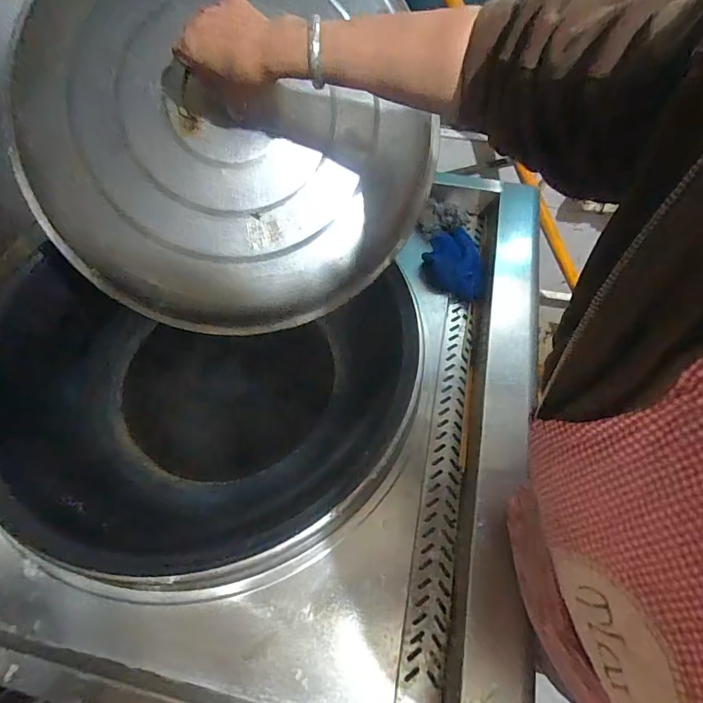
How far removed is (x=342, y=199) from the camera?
585 mm

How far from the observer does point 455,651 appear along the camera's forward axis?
531 millimetres

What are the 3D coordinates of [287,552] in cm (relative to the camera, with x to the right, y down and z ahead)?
(-8.0, 25.0, 53.8)

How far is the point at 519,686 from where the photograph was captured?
18.99 inches

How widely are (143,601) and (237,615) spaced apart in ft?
0.393

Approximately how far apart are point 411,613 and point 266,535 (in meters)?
0.211

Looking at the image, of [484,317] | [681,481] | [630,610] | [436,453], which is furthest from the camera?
[484,317]

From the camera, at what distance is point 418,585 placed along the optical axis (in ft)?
1.839

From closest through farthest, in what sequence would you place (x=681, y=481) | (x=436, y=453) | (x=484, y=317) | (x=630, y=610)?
(x=681, y=481)
(x=630, y=610)
(x=436, y=453)
(x=484, y=317)

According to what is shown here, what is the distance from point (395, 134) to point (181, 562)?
24.11 inches

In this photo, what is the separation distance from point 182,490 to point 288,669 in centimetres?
29.5

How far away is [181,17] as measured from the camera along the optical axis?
543 millimetres

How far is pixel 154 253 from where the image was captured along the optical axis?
22.01 inches

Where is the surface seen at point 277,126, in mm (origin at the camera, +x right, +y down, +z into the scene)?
(-94, -286, 549)

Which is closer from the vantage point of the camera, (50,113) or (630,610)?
(630,610)

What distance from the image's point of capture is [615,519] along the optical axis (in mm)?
241

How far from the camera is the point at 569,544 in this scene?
270 mm

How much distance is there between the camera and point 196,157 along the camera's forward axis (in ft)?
1.754

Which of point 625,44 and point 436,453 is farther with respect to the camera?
point 436,453

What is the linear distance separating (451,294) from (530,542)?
0.469 m

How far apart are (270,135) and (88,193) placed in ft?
0.776

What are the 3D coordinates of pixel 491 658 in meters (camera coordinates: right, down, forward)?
(0.161, 0.355, 0.500)

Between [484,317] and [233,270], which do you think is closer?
[233,270]
